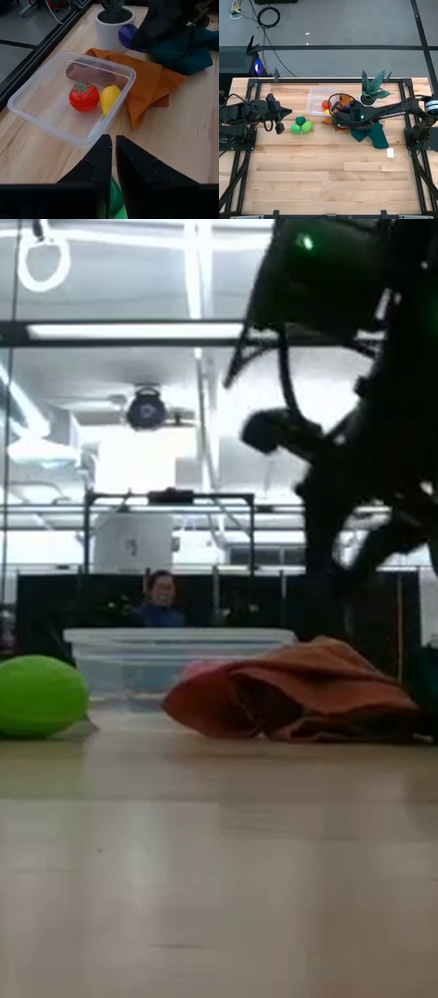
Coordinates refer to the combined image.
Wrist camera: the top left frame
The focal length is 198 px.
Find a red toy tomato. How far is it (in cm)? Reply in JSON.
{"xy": [84, 97], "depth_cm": 33.8}
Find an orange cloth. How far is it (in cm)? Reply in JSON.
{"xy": [152, 82], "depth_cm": 33.8}
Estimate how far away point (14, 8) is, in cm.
313.1
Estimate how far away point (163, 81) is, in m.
0.361
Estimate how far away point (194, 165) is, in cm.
29.2
